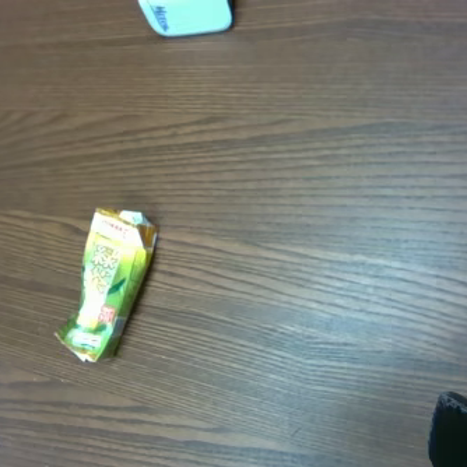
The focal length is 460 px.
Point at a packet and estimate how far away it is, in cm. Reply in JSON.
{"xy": [120, 243], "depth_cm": 41.3}
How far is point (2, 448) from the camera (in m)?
0.458
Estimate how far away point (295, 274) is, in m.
0.392
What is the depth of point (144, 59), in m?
0.492
